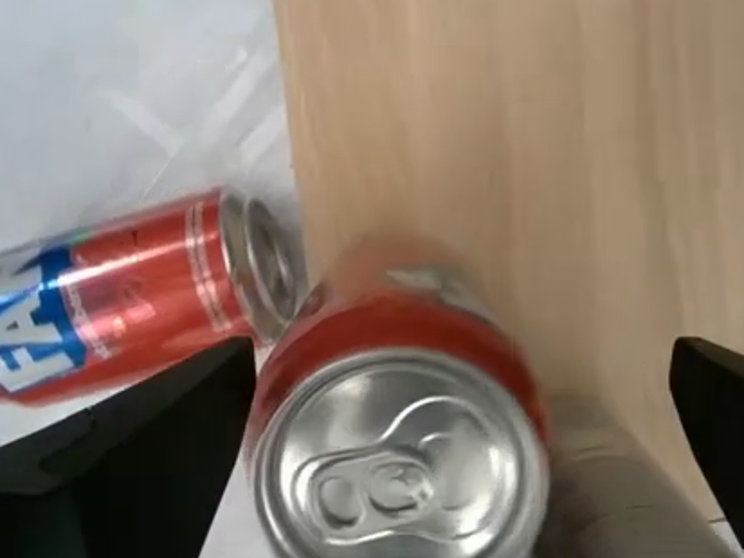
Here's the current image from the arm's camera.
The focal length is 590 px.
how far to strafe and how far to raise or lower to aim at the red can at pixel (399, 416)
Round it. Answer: Left: 1 cm, down: 1 cm.
